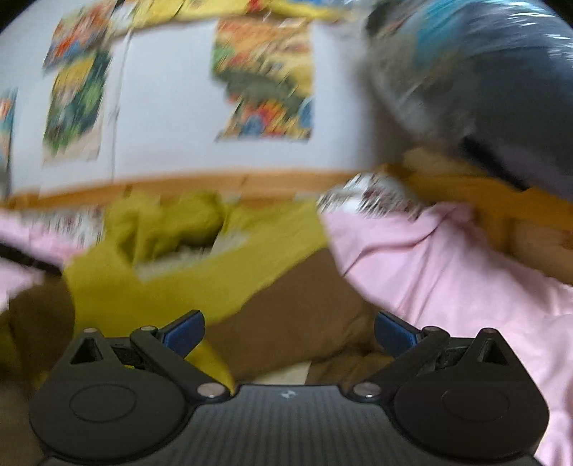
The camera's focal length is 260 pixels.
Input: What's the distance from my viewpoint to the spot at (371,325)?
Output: approximately 20.1 centimetres
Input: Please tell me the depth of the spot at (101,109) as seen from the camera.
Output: approximately 53.2 centimetres
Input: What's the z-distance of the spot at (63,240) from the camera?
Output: approximately 41.6 centimetres
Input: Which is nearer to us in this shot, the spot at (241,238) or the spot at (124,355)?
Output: the spot at (124,355)
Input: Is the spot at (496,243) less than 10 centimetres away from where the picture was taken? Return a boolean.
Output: false
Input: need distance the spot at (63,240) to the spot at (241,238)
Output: approximately 41.6 centimetres
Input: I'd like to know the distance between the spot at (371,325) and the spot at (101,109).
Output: approximately 82.5 centimetres
